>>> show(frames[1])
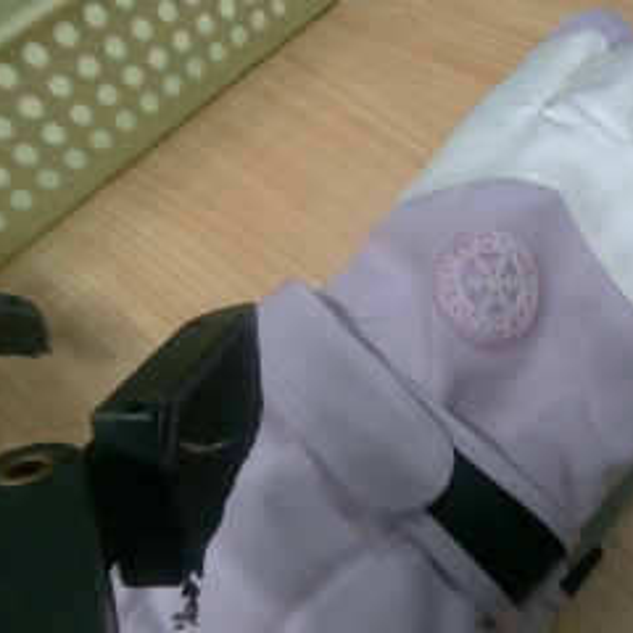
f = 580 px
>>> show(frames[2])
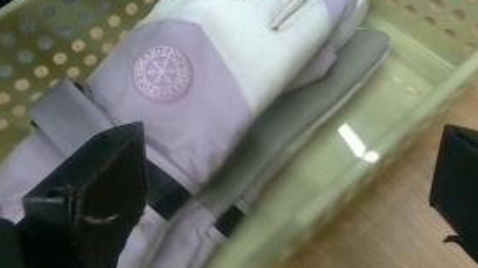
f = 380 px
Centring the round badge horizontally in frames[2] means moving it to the right.
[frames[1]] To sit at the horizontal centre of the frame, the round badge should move left.
